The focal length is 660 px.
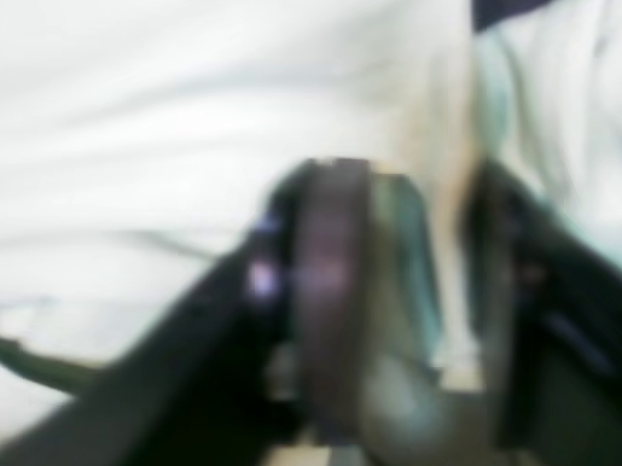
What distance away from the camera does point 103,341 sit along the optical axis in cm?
14.3

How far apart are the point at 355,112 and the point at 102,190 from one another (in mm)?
55

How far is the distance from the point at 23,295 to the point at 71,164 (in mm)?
30

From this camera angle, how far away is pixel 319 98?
126 millimetres

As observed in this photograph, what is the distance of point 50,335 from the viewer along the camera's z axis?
0.484ft

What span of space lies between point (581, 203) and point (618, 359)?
0.147ft

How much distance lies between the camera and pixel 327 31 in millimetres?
123

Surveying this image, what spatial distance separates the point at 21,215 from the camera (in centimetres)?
14.8

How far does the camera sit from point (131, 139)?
0.455ft

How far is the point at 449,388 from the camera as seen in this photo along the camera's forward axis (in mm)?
115

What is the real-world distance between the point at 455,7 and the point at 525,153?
2.8 centimetres

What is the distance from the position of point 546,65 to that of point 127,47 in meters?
0.080

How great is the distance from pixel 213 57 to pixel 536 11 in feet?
0.200

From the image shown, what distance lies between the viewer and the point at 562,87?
109mm

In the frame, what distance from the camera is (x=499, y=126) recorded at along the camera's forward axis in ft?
0.372

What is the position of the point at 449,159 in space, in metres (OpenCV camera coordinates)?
(0.025, -0.013, 0.115)

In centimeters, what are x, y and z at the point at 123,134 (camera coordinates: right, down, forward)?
(-3.6, -1.9, 13.9)

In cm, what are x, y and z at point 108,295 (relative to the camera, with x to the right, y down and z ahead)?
(-4.0, 1.3, 14.2)
